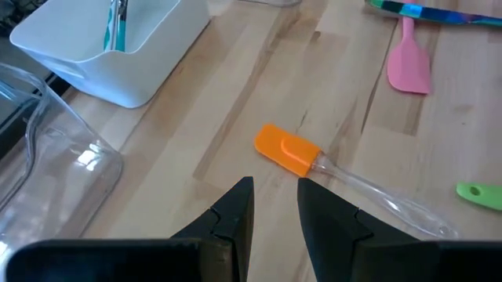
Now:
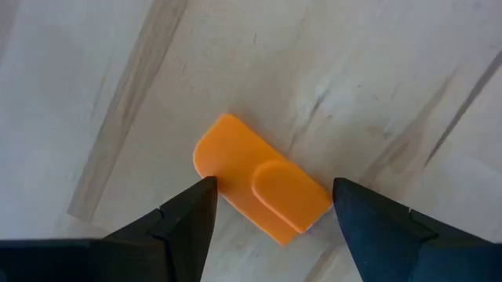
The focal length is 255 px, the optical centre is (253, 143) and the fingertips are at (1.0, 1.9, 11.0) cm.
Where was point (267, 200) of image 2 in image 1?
[289, 152]
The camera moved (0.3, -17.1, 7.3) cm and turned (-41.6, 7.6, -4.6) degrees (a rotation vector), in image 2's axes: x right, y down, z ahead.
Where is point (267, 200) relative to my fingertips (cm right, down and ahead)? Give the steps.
Match in image 1: (289, 152)
Lens distortion: small
Corrected for the turn = (289, 152) rotated by (41.6, -7.6, 4.6) degrees = (267, -64)
Disparity in y = -64 - 200 = -264 px
Pixels from centre = -64 - 143 = -207 px
Depth = (focal length * move down - pixels from centre * move ahead) / disparity = (255 * (-17.1) - (-207) * 7.3) / (-264) = (-4360.5 - (-1511.1)) / (-264) = -2849.4 / (-264) = 10.8 cm
Right of the camera = (x - centre x) * depth / focal length = (267 - 253) * 10.8 / 255 = 0.6 cm
Down from the camera = (y - centre y) * depth / focal length = (200 - 143) * 10.8 / 255 = 2.4 cm
Offset = (right, down, depth) - fingertips = (0.6, 2.4, 10.8) - (1.0, 1.9, 11.0) = (-0.4, 0.5, -0.2) cm
Would closing now pinch that exact spot? yes
